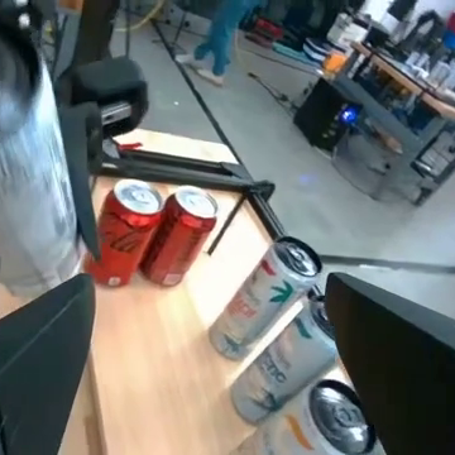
- Scanning the image from right to left, is the silver can @ (319, 425) passed before the red cola can @ (190, 207)?
- yes
- Should the operator aim the camera further left or right to push the silver can @ (319, 425) out of the frame sooner?
- left
- Moving at the same steady speed straight from the camera, which could the gripper reach first, the red cola can @ (190, 207) or the silver can @ (319, 425)?
- the silver can
